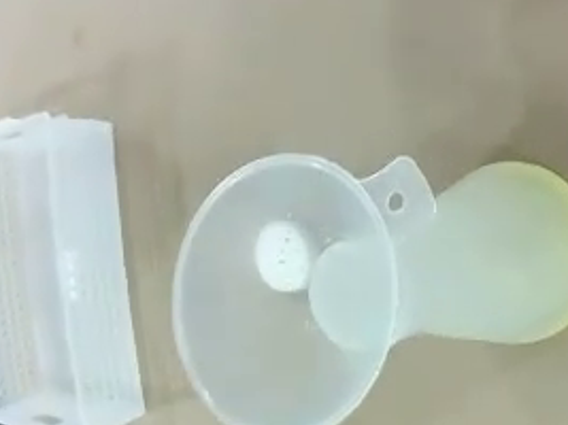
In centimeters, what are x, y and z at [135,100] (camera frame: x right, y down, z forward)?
(-13.1, -9.8, 66.4)

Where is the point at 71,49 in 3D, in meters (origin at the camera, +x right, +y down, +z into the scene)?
(-0.211, -0.161, 0.730)

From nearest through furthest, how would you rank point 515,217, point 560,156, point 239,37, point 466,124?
point 515,217 < point 560,156 < point 466,124 < point 239,37

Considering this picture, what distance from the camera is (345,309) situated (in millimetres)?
312

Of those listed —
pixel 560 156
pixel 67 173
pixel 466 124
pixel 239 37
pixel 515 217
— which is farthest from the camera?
pixel 67 173

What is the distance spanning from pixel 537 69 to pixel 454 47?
0.186 ft

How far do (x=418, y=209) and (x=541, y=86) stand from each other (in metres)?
0.217

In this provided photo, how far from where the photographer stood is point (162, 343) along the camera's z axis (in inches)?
26.18

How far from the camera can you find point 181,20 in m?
0.619

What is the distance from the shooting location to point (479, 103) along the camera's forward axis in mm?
448

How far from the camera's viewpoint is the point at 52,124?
2.090ft

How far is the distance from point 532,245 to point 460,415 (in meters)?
0.153

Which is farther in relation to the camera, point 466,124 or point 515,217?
point 466,124

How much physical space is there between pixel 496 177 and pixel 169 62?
0.321 metres

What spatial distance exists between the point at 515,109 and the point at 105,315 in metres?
0.407

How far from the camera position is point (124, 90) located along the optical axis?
67.3 centimetres

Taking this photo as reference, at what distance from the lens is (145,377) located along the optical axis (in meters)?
0.688

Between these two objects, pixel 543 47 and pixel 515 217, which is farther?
pixel 543 47

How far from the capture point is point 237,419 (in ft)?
0.894

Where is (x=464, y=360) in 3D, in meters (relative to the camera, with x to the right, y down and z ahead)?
(0.112, 0.092, 0.465)

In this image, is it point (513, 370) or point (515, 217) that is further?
point (513, 370)

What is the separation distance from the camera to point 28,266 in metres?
0.801

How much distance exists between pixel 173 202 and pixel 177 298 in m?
0.346
